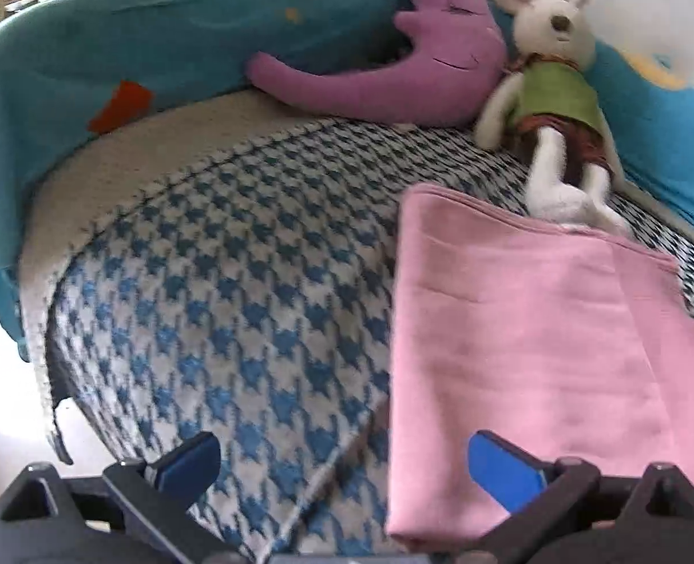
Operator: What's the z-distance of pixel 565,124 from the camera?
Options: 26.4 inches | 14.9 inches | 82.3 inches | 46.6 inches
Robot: 14.9 inches
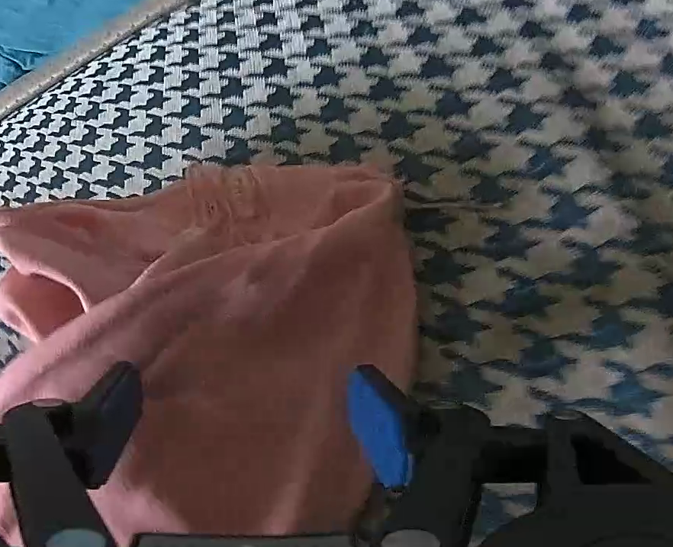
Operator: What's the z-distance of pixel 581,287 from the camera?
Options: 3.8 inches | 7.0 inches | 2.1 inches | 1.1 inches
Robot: 7.0 inches
